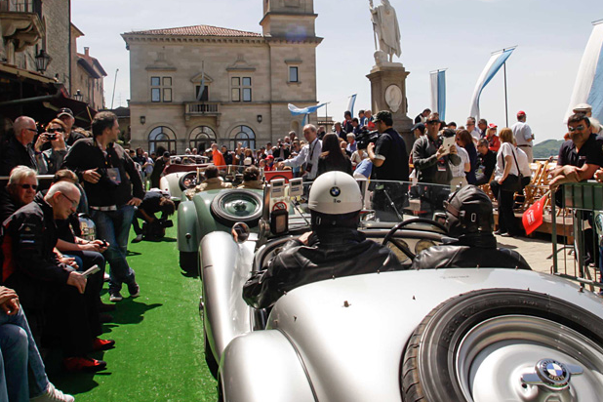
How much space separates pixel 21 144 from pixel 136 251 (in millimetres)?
2759

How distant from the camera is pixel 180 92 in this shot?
154 feet

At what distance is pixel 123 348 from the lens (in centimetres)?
452

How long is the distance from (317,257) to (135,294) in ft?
12.5

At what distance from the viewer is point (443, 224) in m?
3.12

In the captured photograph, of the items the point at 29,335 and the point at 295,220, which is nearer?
the point at 29,335

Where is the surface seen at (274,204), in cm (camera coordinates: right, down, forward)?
(-17, 2, 368)

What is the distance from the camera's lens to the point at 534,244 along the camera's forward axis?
27.0ft

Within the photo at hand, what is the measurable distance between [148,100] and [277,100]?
10321mm

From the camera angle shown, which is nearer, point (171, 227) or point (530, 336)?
point (530, 336)

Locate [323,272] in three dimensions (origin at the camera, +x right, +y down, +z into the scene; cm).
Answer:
(10, 30, 254)

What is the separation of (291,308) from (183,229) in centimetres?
483

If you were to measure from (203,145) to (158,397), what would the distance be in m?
45.3

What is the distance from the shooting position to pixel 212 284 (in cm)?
361

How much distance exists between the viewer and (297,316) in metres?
2.10

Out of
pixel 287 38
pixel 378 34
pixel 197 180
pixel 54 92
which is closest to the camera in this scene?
pixel 197 180

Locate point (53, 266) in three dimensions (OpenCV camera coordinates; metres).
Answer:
(-1.63, 0.42, 3.97)

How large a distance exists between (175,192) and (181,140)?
3725 centimetres

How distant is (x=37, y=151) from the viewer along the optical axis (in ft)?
24.0

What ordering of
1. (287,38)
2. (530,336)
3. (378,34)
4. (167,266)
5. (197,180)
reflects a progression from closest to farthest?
(530,336), (167,266), (197,180), (378,34), (287,38)

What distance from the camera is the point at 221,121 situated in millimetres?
46946

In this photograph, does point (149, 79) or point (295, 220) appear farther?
point (149, 79)

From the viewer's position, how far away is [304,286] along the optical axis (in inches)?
90.1
